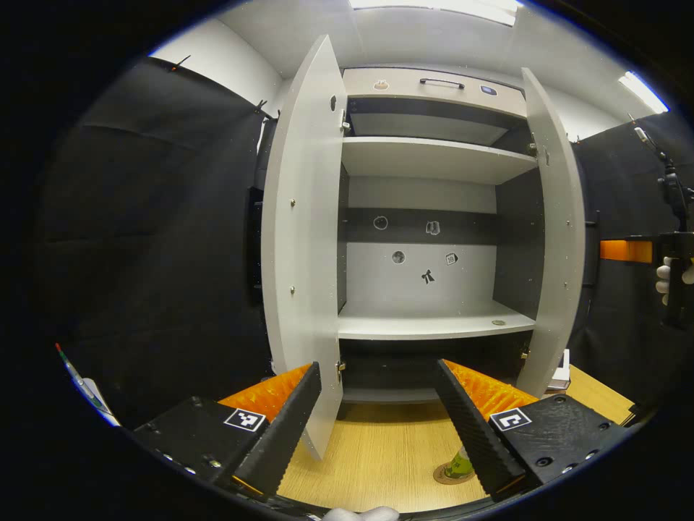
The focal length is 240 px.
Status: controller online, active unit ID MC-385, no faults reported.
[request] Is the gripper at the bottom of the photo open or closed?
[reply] The gripper is open.
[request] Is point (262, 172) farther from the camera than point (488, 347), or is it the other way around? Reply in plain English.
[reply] Ranking point (262, 172) and point (488, 347) by depth, the farther comes out as point (262, 172).
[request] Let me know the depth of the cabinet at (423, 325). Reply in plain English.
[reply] The range from the camera to the cabinet at (423, 325) is 19.1 inches.
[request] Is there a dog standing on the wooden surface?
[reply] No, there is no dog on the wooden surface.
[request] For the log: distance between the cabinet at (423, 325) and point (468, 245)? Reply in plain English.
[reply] Point (468, 245) lies at a distance from the cabinet at (423, 325) of about 14.3 inches.
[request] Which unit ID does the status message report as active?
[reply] MC-385
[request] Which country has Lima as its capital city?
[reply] Lima is the capital city of Peru.
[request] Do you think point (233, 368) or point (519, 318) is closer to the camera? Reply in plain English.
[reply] Between point (233, 368) and point (519, 318), the lens is nearest to point (519, 318).
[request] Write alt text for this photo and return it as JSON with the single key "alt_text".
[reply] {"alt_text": "Fisheye view of a black and orange gripper in front of a white and grey cabinet with its two doors open."}
